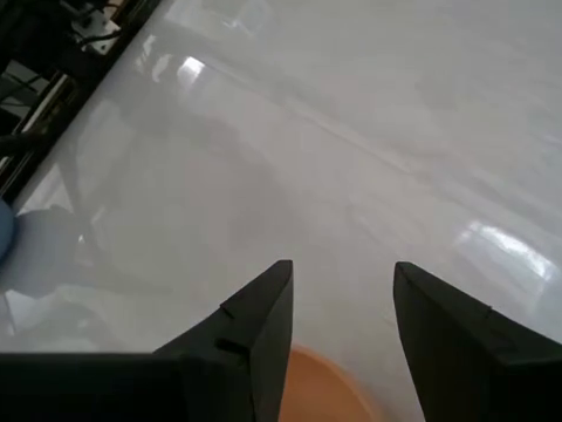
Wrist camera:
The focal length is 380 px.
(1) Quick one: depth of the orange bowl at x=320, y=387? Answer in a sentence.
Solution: The camera sees the orange bowl at x=320, y=387 at a depth of 24.3 cm.
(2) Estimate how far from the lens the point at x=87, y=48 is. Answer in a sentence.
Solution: The estimated depth of the point at x=87, y=48 from the camera is 58.9 cm.
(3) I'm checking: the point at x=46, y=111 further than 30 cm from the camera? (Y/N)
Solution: Y
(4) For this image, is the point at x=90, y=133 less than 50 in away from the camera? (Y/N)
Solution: Y
